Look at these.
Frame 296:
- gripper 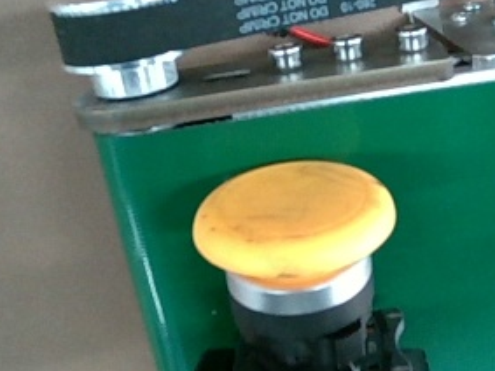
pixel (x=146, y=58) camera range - 141 mm
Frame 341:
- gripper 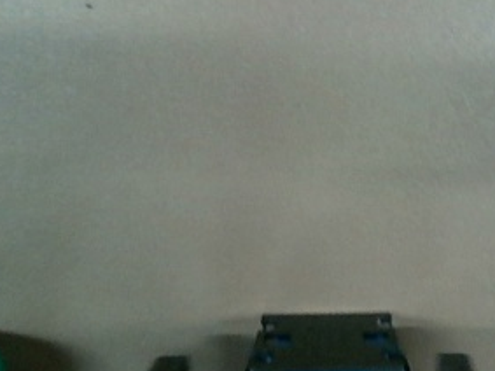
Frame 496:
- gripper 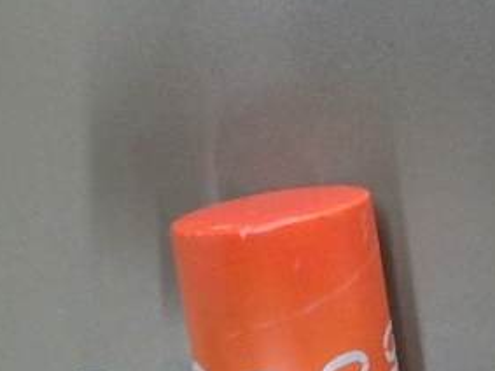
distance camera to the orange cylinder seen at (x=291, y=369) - 143 mm
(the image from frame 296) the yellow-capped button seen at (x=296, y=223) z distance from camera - 124 mm
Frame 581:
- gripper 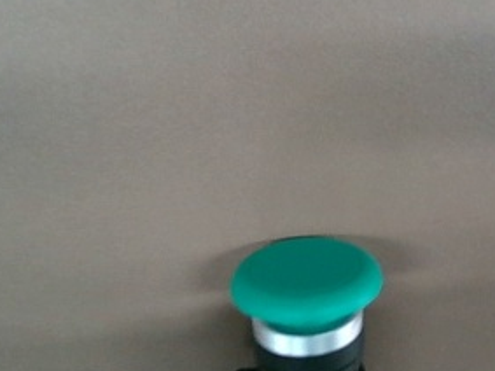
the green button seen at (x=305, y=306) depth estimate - 166 mm
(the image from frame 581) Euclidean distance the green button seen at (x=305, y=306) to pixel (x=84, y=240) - 64 mm
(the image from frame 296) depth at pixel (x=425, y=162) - 150 mm
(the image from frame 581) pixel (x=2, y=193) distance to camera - 188 mm
